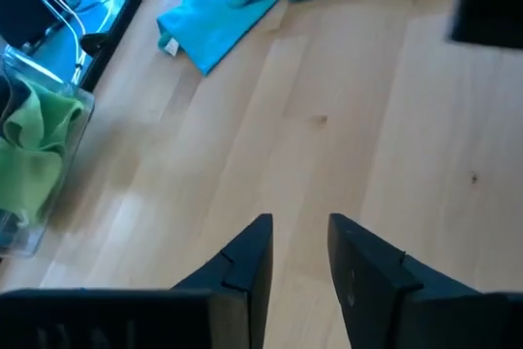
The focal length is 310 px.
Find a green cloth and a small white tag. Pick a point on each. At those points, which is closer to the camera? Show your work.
Green cloth: at (16, 177), depth: about 39.1 cm
Small white tag: at (171, 47), depth: about 44.3 cm
Depths: 39.1 < 44.3
Closer: green cloth
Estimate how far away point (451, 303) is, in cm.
4.4
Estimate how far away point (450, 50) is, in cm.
23.4
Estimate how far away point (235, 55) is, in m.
0.38
